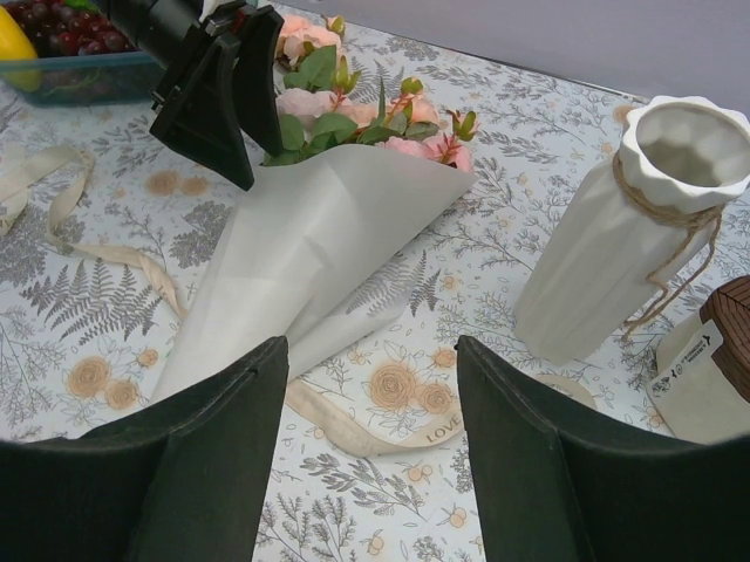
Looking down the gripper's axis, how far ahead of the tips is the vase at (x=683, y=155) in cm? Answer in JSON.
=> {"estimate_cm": 15}
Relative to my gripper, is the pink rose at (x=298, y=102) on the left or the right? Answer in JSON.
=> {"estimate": "left"}
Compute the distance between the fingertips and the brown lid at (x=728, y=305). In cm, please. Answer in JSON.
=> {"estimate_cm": 31}
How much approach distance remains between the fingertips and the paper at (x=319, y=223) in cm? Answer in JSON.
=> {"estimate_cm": 21}
